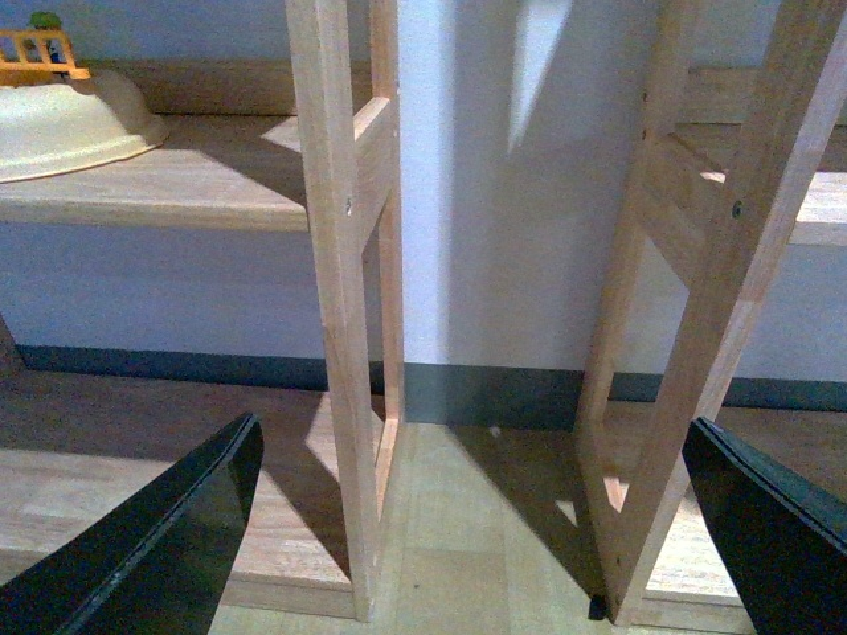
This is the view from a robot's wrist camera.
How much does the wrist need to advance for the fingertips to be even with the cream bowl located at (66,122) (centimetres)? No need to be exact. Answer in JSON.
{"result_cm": 32}
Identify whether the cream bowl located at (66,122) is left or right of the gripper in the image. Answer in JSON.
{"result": "left"}
